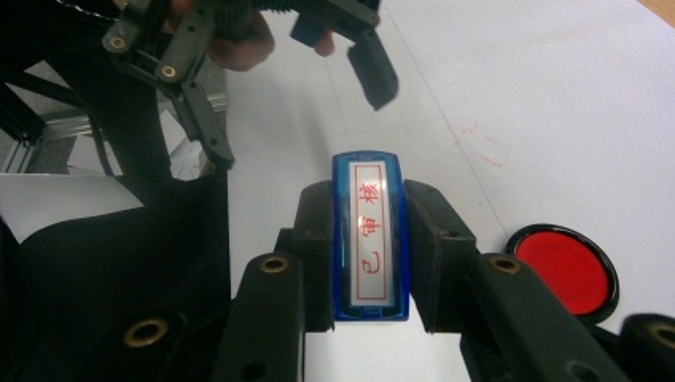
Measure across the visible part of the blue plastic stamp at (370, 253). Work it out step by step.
Physical size ≈ 4.4 cm
Edge pixels: (370, 152), (370, 319)
Size in pixels = 319 − 152 = 167 px
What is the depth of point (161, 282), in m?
0.247
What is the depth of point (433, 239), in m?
0.075
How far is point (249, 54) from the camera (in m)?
0.219
